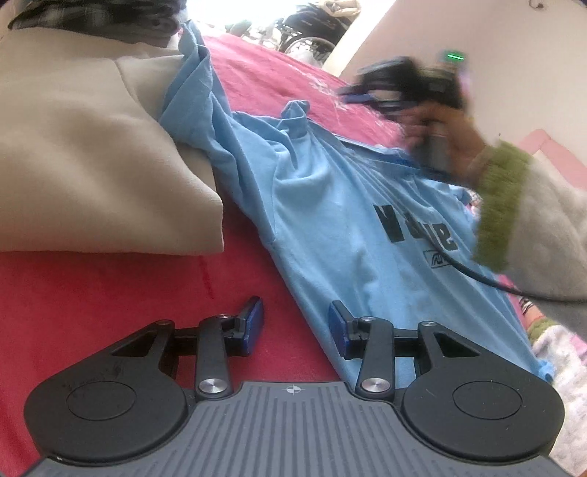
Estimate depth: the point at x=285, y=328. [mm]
153
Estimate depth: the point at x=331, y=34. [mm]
1440
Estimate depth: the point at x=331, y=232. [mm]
213
